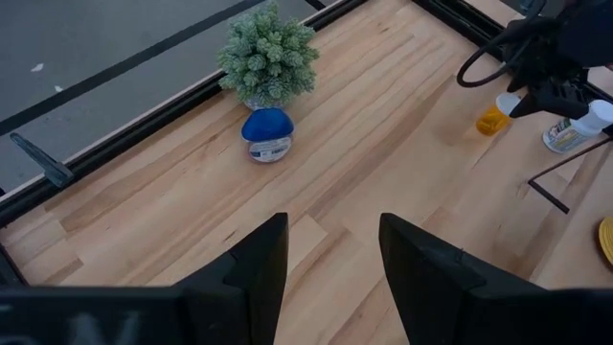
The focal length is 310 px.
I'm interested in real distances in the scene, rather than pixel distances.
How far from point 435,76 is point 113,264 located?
0.62 m

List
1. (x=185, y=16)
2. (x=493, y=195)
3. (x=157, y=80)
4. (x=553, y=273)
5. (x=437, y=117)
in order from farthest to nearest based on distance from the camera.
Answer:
(x=185, y=16)
(x=157, y=80)
(x=437, y=117)
(x=493, y=195)
(x=553, y=273)

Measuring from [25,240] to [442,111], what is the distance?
66.1cm

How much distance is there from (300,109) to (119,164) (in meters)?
0.29

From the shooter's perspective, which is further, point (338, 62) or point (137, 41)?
point (137, 41)

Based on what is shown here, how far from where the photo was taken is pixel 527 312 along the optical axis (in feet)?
0.15

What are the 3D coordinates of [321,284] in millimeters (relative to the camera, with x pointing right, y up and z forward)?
(17, -144, 412)

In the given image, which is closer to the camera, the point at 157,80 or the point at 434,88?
the point at 434,88

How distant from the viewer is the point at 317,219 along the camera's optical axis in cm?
44.9

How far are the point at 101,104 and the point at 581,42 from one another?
1.72 m

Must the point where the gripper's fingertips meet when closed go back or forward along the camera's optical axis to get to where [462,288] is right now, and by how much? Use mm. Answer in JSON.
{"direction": "back", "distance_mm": 49}

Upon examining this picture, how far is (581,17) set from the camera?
31.3 centimetres

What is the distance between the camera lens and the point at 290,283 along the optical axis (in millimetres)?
407

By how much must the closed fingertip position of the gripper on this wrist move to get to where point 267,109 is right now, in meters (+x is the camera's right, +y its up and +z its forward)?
(-0.064, 0.105, 0.298)

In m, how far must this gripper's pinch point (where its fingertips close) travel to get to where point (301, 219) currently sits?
0.34

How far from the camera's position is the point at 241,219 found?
43.5cm

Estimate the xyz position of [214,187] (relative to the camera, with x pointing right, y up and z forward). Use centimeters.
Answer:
(-13.7, -1.7, 45.1)

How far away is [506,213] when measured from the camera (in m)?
0.49

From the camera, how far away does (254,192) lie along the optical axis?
1.494 ft

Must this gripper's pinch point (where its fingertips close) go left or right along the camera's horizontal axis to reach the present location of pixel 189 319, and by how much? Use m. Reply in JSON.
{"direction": "left", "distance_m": 0.024}

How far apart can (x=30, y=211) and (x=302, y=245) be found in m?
0.36

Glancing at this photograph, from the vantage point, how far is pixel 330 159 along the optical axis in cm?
49.5

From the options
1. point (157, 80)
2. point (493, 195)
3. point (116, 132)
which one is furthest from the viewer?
point (157, 80)

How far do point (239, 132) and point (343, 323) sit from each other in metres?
0.32

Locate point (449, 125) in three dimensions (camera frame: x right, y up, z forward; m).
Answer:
(0.254, 0.091, 0.557)

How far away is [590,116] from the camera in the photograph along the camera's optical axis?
0.49 meters

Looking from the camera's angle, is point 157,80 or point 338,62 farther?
point 157,80
